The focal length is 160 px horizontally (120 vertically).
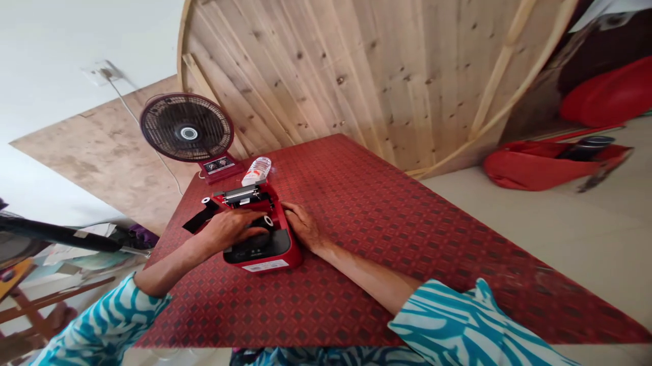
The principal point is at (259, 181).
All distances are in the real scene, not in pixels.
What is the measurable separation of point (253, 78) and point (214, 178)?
572 millimetres

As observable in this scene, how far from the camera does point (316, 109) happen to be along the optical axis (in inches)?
30.25

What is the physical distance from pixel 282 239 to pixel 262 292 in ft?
0.473

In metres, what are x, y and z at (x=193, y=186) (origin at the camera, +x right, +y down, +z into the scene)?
(-0.287, 0.030, 0.716)

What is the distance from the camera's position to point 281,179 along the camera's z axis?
0.555m

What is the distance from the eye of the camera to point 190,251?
239 mm

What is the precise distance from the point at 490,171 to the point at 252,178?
167.2 centimetres

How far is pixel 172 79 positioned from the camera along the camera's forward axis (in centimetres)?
69.6

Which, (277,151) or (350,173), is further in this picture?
(277,151)

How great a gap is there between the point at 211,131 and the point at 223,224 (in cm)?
59.6

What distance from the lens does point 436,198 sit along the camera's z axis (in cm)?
33.9

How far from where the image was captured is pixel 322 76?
688mm

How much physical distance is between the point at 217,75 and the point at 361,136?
0.795 meters

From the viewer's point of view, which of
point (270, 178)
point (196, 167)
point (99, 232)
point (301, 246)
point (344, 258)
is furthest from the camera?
point (99, 232)

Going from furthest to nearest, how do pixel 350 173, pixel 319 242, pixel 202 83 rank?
pixel 202 83 → pixel 350 173 → pixel 319 242

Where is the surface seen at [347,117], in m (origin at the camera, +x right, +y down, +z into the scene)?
(0.441, -0.423, 0.812)

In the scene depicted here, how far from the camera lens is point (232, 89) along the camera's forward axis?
696mm

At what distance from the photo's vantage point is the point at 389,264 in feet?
0.894

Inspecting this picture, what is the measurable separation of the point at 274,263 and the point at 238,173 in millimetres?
476

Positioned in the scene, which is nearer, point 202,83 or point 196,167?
point 202,83

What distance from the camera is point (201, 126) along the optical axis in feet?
2.236

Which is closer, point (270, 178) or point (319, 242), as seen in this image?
point (319, 242)

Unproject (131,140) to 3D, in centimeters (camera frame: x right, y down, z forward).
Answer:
(-65.7, -27.7, 83.8)
